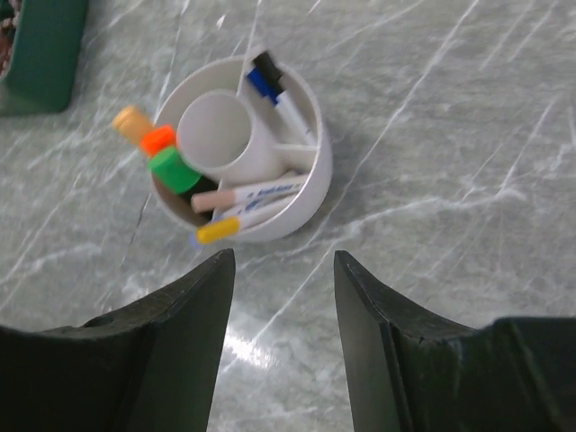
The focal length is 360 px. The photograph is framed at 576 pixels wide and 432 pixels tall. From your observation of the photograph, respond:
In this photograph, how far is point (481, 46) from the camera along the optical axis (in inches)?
13.32

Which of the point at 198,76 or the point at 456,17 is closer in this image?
the point at 198,76

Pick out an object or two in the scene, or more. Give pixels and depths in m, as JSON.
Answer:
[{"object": "blue-capped white pen", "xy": [274, 94], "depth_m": 0.288}, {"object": "orange-capped marker", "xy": [158, 139], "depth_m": 0.264}, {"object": "tan pen", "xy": [243, 194], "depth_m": 0.271}, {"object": "yellow-capped pen", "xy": [219, 229], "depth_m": 0.248}, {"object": "green-capped marker", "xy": [167, 168], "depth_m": 0.259}, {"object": "bowl", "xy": [315, 171], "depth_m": 0.262}]

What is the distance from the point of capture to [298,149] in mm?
270

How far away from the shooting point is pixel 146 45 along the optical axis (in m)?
0.443

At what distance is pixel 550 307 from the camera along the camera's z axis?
0.288 meters

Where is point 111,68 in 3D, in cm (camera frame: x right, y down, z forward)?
(-23.6, -18.7, 45.1)

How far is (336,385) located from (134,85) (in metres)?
0.411

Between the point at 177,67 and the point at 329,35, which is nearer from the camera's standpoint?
the point at 329,35

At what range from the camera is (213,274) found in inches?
4.58

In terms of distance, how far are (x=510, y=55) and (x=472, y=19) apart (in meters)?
0.053

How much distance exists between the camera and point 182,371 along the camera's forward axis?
0.085m

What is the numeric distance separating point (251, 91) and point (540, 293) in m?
0.293

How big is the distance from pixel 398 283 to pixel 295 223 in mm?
110

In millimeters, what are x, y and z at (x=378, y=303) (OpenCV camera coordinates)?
(21, 22, 88)

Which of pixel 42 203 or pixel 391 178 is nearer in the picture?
pixel 391 178

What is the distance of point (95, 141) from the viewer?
0.438m

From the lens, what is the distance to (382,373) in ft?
0.218
